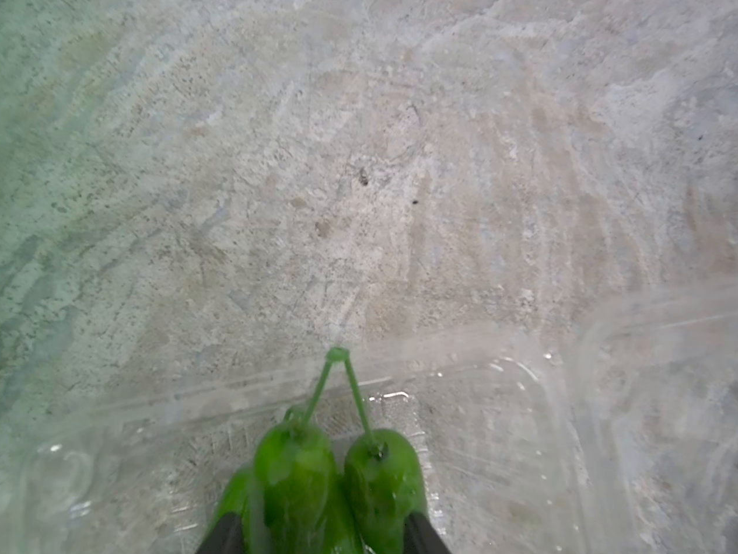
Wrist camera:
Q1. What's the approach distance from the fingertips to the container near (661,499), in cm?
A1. 4.6 cm in the pointing direction.

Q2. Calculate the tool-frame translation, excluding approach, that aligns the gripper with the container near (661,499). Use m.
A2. It's 0.138 m to the right and 0.050 m down in the gripper's frame.

